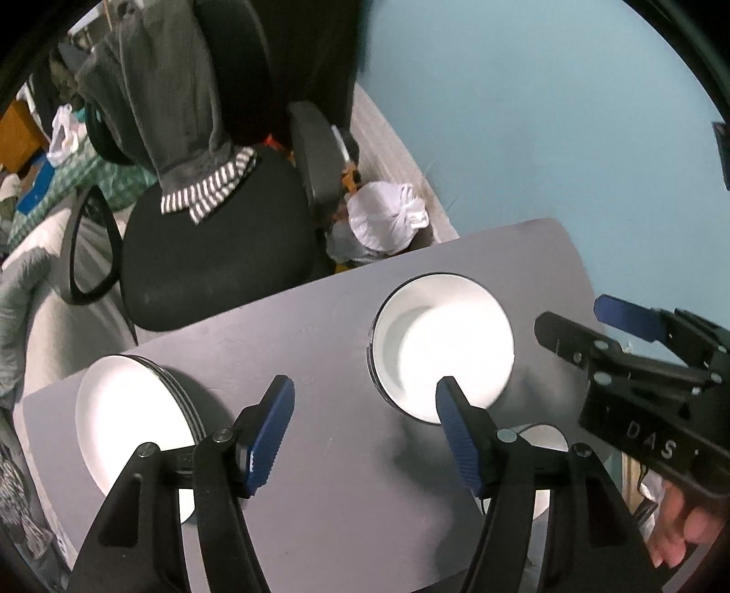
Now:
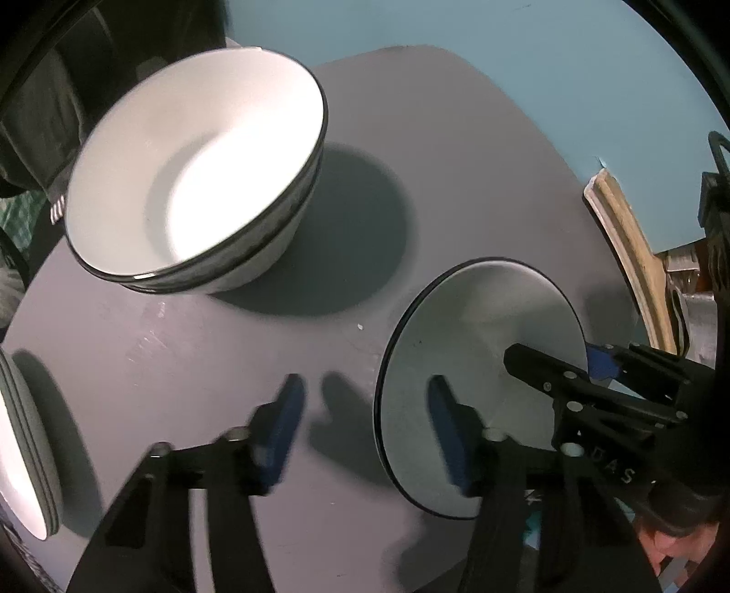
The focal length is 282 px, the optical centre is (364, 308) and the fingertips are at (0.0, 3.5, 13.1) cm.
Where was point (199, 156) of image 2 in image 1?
[420, 319]
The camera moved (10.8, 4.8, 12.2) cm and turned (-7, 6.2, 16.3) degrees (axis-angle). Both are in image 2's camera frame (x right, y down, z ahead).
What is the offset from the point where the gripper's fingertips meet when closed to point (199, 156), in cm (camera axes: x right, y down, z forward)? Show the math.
In image 1: (420, 319)
Lens distortion: too large to triangulate
Estimated depth ≈ 12.1 cm
Right of the camera ≈ -9.3 cm
Down from the camera ≈ -8.5 cm
From the fingertips = (right, down, depth) − fingertips = (-9.3, -8.5, 12.1) − (0.0, 3.5, 13.1) = (-9.3, -12.0, -1.0) cm
Would the fingertips close on that exact spot? no
